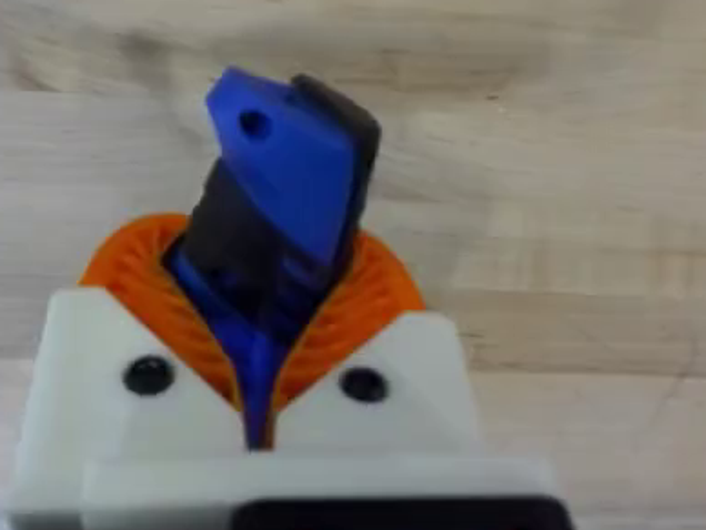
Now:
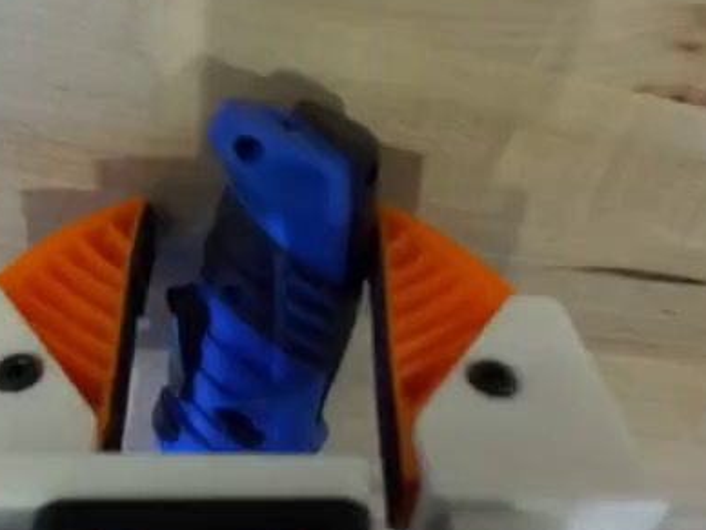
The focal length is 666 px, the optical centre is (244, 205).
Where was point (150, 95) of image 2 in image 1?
[18, 259]
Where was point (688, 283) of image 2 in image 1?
hidden
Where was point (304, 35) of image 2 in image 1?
[95, 214]
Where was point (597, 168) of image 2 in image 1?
hidden
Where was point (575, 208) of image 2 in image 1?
hidden
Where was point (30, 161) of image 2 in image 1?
out of view
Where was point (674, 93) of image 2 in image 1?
hidden
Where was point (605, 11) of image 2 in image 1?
hidden
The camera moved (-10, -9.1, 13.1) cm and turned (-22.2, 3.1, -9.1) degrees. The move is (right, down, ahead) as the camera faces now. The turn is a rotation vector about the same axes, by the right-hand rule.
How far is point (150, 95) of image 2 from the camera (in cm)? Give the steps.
Same point in image 1: (18, 259)
Lens distortion: small
Corrected for the turn = (18, 259) rotated by (22.2, -3.1, 9.1) degrees = (-22, -50)
Shift in x = -22 - 150 = -172 px
Pixels from centre = -22 - 244 = -266 px
Depth = (focal length × move right - pixels from centre × move ahead) / shift = (666 × (-10) - (-266) × 13.1) / (-172) = (-6660 - (-3484.6)) / (-172) = -3175.4 / (-172) = 18.5 cm
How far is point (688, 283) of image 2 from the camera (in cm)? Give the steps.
Same point in image 1: hidden, so can't triangulate
Depth ≈ 22.9 cm
